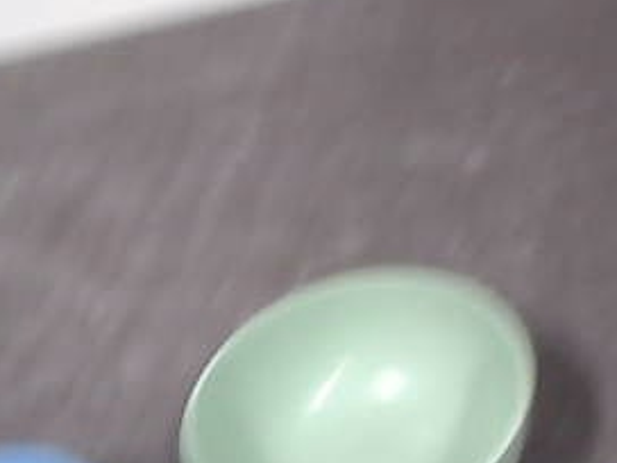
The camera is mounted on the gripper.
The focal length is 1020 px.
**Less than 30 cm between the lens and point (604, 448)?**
Nope.

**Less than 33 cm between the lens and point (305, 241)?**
Nope.

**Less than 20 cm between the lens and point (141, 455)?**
Nope.

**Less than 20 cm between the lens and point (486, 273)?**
Nope.

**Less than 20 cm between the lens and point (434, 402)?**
Nope.

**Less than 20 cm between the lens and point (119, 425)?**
Nope.

